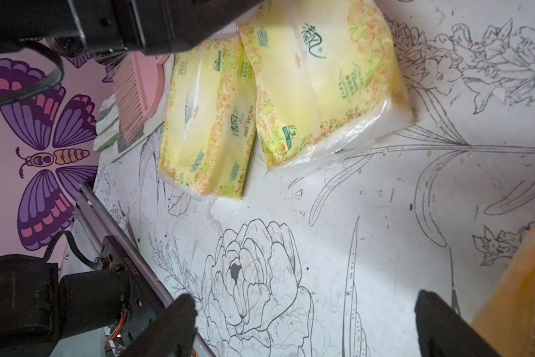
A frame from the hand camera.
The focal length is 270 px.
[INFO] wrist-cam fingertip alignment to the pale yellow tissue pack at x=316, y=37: Right by 5 millimetres, then up by 75 millimetres.
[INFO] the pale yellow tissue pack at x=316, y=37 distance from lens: 172 millimetres.
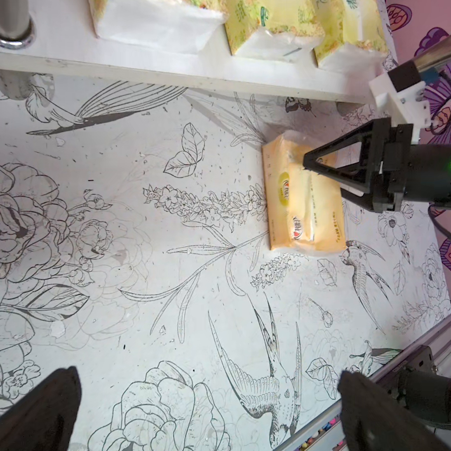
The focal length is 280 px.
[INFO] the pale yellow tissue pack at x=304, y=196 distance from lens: 332 millimetres.
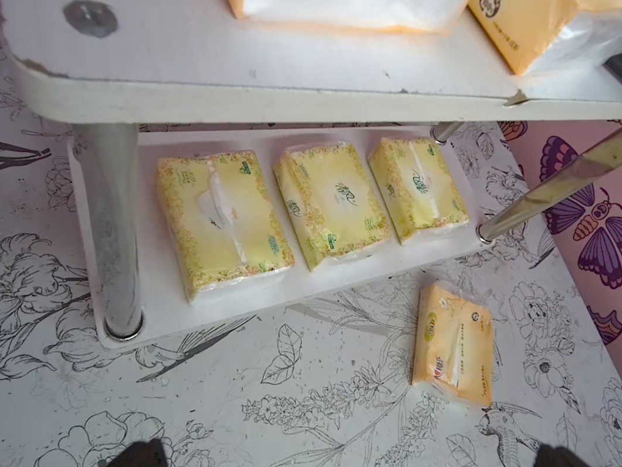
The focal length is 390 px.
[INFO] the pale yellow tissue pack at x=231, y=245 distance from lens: 342 millimetres.
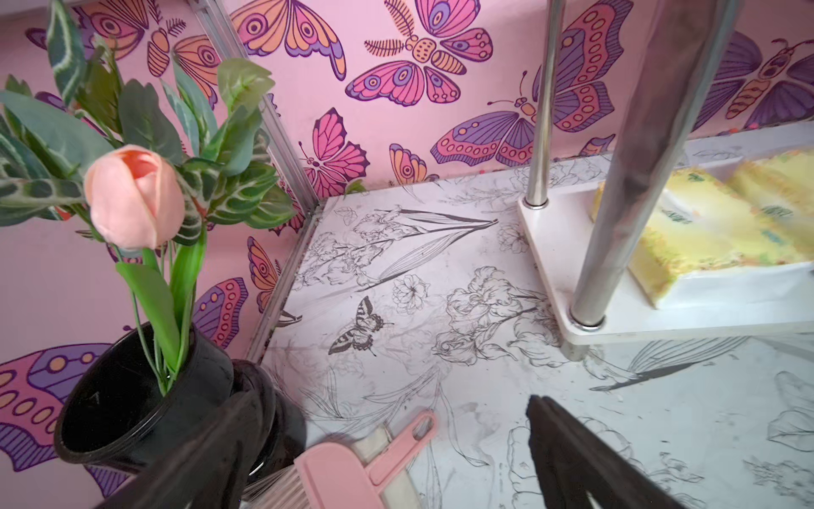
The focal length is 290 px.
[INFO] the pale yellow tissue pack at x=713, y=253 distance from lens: 215 millimetres.
